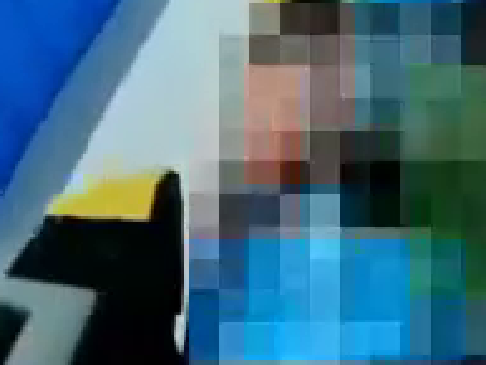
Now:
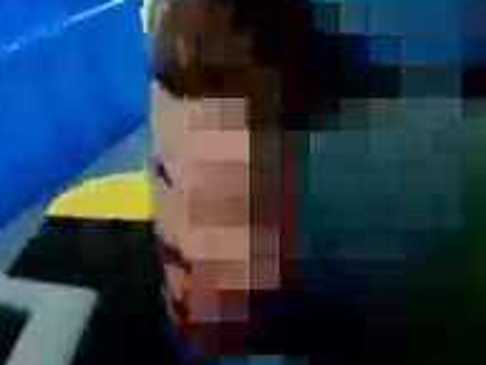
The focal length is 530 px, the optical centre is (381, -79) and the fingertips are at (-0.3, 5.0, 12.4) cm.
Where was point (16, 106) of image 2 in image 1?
out of view
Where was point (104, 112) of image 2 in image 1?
out of view
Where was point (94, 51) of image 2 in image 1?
out of view
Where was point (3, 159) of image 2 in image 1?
[29, 36]
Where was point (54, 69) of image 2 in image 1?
out of view
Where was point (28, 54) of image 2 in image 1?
out of view
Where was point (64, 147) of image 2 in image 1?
[83, 1]
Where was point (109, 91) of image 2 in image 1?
out of view
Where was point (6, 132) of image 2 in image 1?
[24, 7]
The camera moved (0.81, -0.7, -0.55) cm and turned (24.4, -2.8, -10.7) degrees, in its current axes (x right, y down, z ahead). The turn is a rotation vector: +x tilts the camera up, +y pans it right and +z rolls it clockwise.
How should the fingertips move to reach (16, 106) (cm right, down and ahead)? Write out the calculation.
Same point in image 1: out of view, so can't triangulate
Estimated depth ≈ 17.8 cm
Right of the camera ≈ -15.8 cm
Down from the camera ≈ 8.0 cm
Offset = (right, down, depth) - fingertips = (-15.8, 8.0, 17.8) - (-0.3, 5.0, 12.4) = (-15.5, 3.0, 5.4) cm
Is that point where the fingertips would close? no
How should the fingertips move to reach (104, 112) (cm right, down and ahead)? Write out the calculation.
Same point in image 1: out of view, so can't triangulate
Estimated depth ≈ 23.4 cm
Right of the camera ≈ -14.3 cm
Down from the camera ≈ 9.9 cm
Offset = (right, down, depth) - fingertips = (-14.3, 9.9, 23.4) - (-0.3, 5.0, 12.4) = (-14.0, 4.9, 11.0) cm
Is that point where the fingertips would close? no
